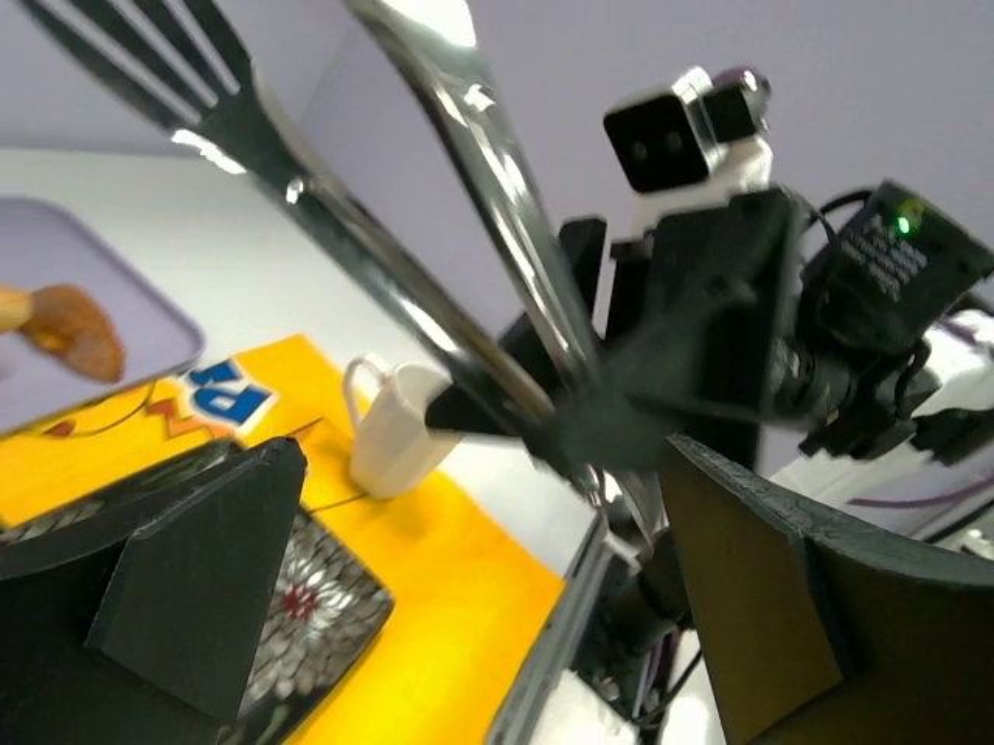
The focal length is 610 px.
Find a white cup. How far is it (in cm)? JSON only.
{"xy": [396, 427], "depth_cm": 50.3}
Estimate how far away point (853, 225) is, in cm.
25.1
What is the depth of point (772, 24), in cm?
67.7
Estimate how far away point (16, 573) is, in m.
0.066
